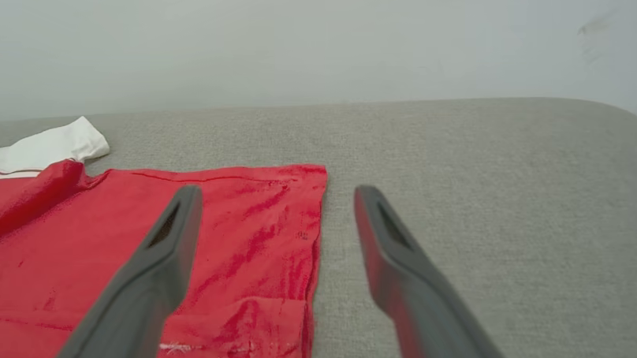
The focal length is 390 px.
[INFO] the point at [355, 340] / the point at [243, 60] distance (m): 0.49
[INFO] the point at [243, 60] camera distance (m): 0.60
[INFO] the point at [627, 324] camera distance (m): 0.23
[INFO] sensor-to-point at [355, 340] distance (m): 0.22
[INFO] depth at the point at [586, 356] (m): 0.22
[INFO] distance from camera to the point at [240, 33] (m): 0.58
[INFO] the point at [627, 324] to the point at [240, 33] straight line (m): 0.55
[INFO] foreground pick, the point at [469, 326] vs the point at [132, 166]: point at [469, 326]
